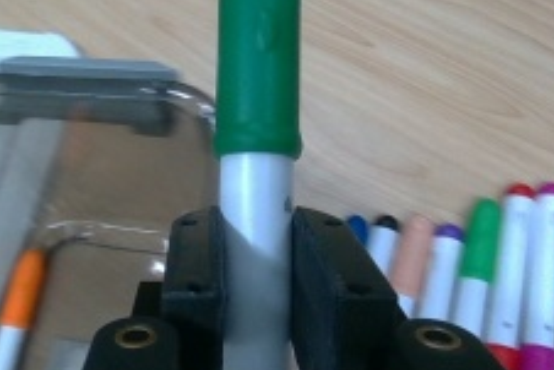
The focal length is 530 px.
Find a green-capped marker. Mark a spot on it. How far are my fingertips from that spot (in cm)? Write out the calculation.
Where the fingertips would meet: at (244, 260), depth ≈ 11.2 cm
Green-capped marker: at (258, 3), depth ≈ 9.7 cm
Forward = object depth − fingertip depth = 9.7 − 11.2 = -1.5 cm
Right of the fingertips ≈ 0.1 cm
Down from the fingertips ≈ -4.8 cm
Total distance = √(forward² + right² + down²) = √((-1.5)² + 0.1² + (-4.8)²) = 5.0 cm
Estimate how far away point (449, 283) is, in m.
0.275
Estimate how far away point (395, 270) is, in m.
0.281
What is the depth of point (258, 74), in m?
0.097
